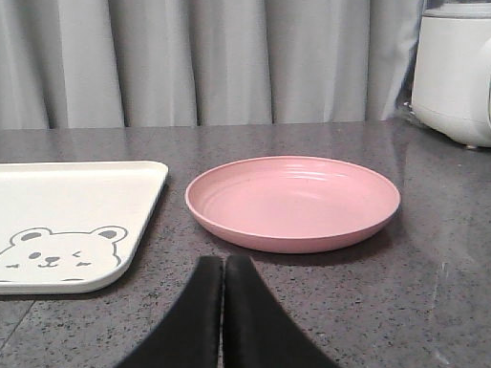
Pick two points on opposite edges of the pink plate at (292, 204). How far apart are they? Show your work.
Physical span ≈ 18.8 cm
Opposite edges: (187, 204), (398, 204)
Apparent span = 398 - 187 = 211 px
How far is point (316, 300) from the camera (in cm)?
33.4
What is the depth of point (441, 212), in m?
0.46
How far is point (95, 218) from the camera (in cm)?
46.4
